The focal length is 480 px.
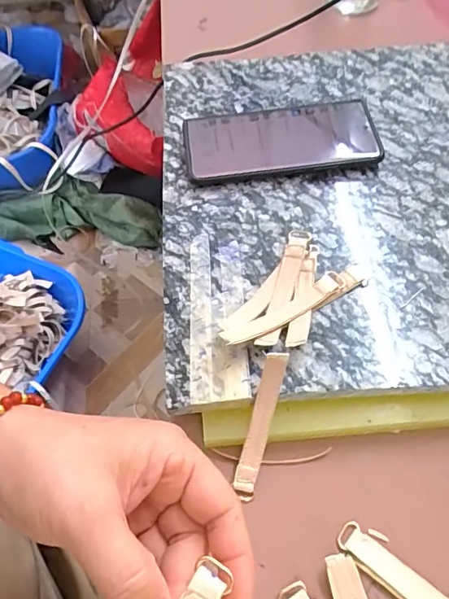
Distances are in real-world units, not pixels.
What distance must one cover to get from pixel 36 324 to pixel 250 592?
32.13 inches

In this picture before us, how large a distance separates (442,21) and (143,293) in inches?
33.35

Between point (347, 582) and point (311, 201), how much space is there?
0.263 m

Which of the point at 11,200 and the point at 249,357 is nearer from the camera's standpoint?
the point at 249,357

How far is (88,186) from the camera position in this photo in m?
1.230

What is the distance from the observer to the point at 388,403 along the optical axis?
0.312 meters

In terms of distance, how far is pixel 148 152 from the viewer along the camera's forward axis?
961 millimetres

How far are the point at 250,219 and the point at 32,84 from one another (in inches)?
53.05

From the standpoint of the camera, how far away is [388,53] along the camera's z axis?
46.9cm

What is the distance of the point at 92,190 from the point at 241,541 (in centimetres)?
116.7

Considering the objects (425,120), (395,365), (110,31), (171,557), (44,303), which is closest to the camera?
(171,557)

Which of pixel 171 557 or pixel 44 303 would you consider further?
pixel 44 303

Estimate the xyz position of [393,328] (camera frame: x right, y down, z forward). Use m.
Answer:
(0.115, 0.020, 0.325)

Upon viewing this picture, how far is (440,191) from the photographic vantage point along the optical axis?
382mm

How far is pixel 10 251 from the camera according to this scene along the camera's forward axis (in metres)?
1.071

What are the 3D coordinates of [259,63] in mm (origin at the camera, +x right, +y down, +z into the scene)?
(34, -228, 463)

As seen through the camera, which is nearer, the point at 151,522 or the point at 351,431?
the point at 151,522

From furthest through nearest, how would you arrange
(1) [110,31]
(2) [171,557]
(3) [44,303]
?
(1) [110,31] → (3) [44,303] → (2) [171,557]

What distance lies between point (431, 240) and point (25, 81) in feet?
4.709

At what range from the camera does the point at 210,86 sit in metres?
0.455

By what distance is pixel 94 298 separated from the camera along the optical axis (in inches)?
47.47

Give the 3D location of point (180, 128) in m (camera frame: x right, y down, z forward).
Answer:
(-0.040, -0.154, 0.429)

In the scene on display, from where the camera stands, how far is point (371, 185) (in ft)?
1.273
